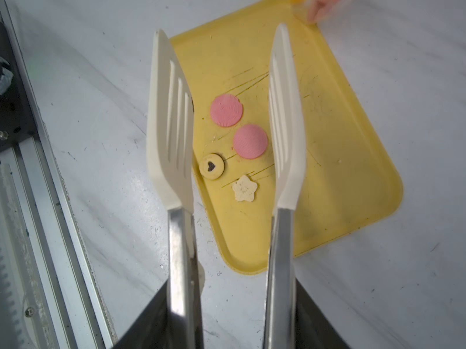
Query: For alignment with the pale flower-shaped cookie near 243,187, is a rightward move of the end effector required? Write 1 for yes and 0 for no.
Result: 1
Query: For alignment with the tray near 352,185, is a rightward move of the end effector required? Write 1 for yes and 0 for no.
Result: 1
Query: For alignment with the pink cookie near 249,138, is a rightward move of the end effector required? Write 1 for yes and 0 for no.
Result: 1
Query: I'd like to know the vertical offset, gripper frame, from my fingers' line to the pink cookie near 249,138.
Result: Up by 1.5 cm
Query: Still short of the pale flower-shaped cookie near 243,187 after the jaws advance 7.3 cm straight ahead? Write 1 for yes and 0 for no.
Result: 1
